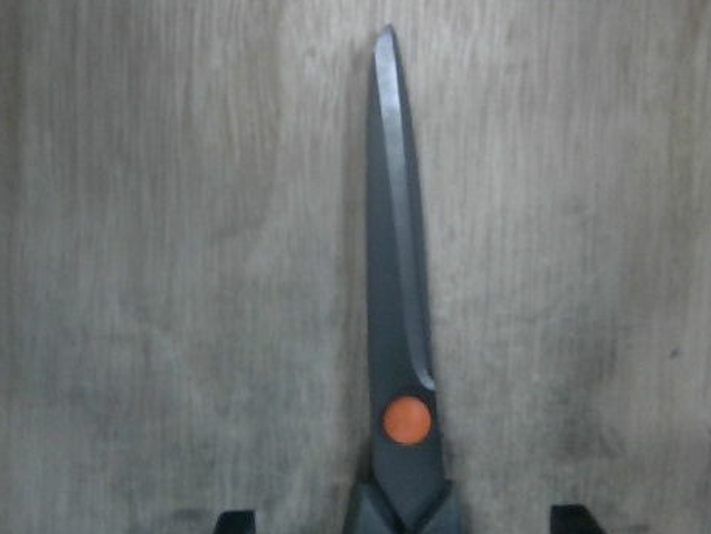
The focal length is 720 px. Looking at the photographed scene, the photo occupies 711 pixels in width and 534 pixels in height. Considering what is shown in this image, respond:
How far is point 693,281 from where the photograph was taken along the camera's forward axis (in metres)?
0.163

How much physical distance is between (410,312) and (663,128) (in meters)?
0.069

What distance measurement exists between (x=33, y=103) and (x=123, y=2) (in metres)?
0.027

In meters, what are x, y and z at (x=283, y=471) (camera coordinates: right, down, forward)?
(-0.016, 0.045, 0.157)

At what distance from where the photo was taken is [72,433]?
152mm

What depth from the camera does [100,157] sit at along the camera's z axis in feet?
0.481

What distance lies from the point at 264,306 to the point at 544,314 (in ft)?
0.201

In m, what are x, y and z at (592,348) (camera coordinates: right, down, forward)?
(0.053, 0.018, 0.162)

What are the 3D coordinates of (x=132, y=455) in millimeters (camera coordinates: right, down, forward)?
(-48, 41, 153)

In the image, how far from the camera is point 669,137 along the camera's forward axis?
6.23 inches

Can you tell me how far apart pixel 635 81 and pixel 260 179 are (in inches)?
3.27

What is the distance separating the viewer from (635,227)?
16.0 centimetres

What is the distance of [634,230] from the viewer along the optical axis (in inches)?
6.29

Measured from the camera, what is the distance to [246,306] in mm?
152

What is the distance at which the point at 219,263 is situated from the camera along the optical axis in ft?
0.495

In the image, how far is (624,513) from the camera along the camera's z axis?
0.548 feet

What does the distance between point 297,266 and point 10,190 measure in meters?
0.060

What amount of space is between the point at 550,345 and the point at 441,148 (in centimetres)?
5.0
